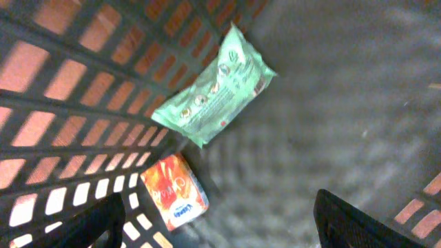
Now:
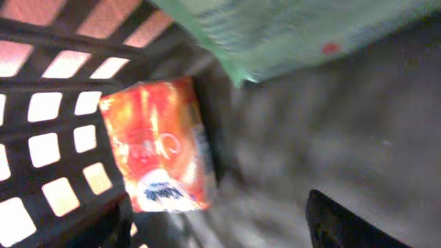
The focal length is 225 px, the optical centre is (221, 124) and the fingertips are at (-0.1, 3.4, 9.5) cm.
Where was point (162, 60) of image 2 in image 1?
[164, 149]
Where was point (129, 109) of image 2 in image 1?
[156, 173]
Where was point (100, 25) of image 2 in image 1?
[144, 140]
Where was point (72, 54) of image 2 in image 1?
[133, 154]
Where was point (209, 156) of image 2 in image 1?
[199, 183]
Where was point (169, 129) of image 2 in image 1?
[177, 175]
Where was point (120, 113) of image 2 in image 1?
[152, 177]
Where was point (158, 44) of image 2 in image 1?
[161, 142]
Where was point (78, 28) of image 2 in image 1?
[138, 143]
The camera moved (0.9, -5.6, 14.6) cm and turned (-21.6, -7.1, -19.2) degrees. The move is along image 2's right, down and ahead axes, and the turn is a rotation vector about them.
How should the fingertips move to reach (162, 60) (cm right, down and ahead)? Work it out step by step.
Match in image 1: (164, 149)
Lens distortion: small
Corrected for the turn = (164, 149) rotated by (21.6, 7.1, 19.2) degrees = (200, 48)
Parallax in x = 200 − 162 = 38 px
Pixels from centre = 200 − 221 = -21 px
Depth = (focal length × move right − pixels from centre × move ahead) / parallax = (225 × 0.9 − (-21) × 14.6) / 38 = (202.5 − (-306.6)) / 38 = 509.1 / 38 = 13.4 cm
Right of the camera = (x − centre x) × depth / focal length = (162 − 221) × 13.4 / 225 = -3.5 cm
Down from the camera = (y − centre y) × depth / focal length = (60 − 124) × 13.4 / 225 = -3.8 cm
From the fingertips = (right, down, depth) − fingertips = (-3.5, -3.8, 13.4) − (-0.1, 3.4, 9.5) = (-3.4, -7.2, 3.9) cm
Between the fingers? no
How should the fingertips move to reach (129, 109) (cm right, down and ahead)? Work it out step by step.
Match in image 1: (156, 173)
Lens distortion: small
Corrected for the turn = (156, 173) rotated by (21.6, 7.1, 19.2) degrees = (187, 69)
Parallax in x = 187 − 129 = 58 px
Pixels from centre = 187 − 221 = -34 px
Depth = (focal length × move right − pixels from centre × move ahead) / parallax = (225 × 0.9 − (-34) × 14.6) / 58 = (202.5 − (-496.4)) / 58 = 698.9 / 58 = 12.0 cm
Right of the camera = (x − centre x) × depth / focal length = (129 − 221) × 12.0 / 225 = -4.9 cm
Down from the camera = (y − centre y) × depth / focal length = (109 − 124) × 12.0 / 225 = -0.8 cm
From the fingertips = (right, down, depth) − fingertips = (-4.9, -0.8, 12.0) − (-0.1, 3.4, 9.5) = (-4.8, -4.2, 2.5) cm
Between the fingers? no
